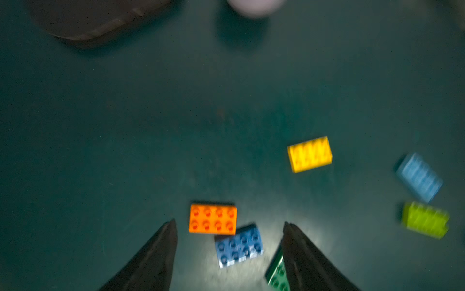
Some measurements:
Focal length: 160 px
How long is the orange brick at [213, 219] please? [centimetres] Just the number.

6.5

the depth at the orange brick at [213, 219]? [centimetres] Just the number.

22.8

